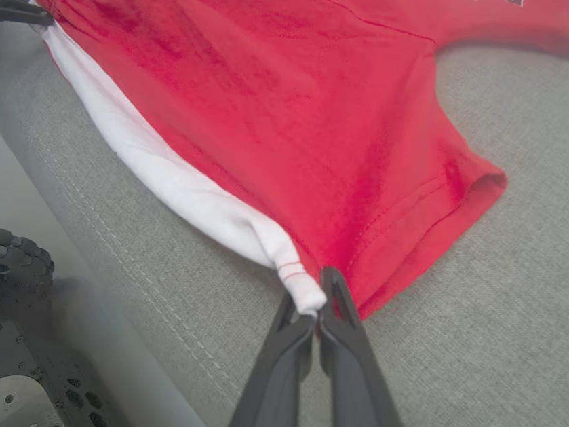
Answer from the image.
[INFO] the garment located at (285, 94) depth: 0.187 metres
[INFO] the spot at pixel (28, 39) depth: 0.291 metres
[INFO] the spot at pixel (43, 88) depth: 0.258 metres
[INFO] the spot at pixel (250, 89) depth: 0.190 metres
